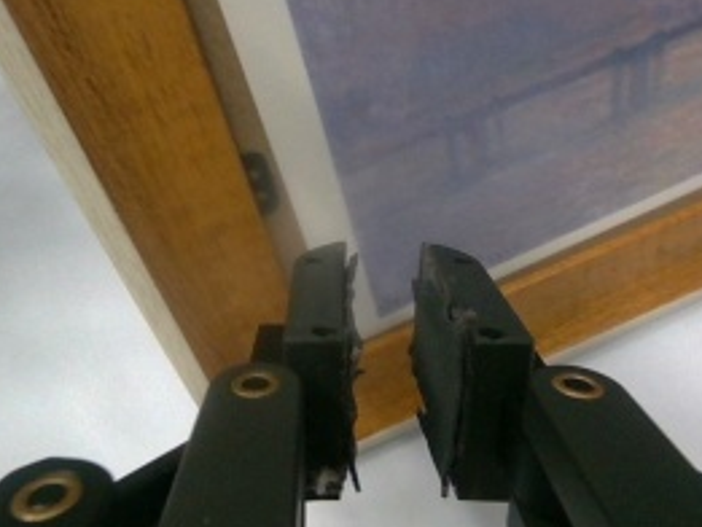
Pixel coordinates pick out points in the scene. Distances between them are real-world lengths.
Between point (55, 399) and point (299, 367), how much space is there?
13.4cm

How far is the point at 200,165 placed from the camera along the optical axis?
0.078m

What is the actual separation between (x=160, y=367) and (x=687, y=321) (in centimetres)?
15.8

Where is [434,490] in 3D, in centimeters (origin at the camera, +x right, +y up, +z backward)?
(2.2, -5.9, -15.3)

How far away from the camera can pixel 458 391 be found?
0.077 metres

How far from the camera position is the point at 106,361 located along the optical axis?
180mm

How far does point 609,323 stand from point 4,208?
0.712ft

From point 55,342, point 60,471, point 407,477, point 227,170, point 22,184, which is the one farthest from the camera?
point 22,184

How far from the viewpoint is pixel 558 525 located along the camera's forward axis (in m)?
0.069

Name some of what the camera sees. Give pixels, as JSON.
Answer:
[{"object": "orange-brown wood moulding", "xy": [119, 149]}]

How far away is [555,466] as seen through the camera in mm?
62

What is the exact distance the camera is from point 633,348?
0.561 feet

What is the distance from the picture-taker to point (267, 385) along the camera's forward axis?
0.229 feet

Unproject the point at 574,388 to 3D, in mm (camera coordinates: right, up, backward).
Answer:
(26, -15, -71)

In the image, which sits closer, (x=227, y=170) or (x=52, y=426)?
(x=227, y=170)

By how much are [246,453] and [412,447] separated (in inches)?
4.29

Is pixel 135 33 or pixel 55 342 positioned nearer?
pixel 135 33

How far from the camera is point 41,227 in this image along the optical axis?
214mm
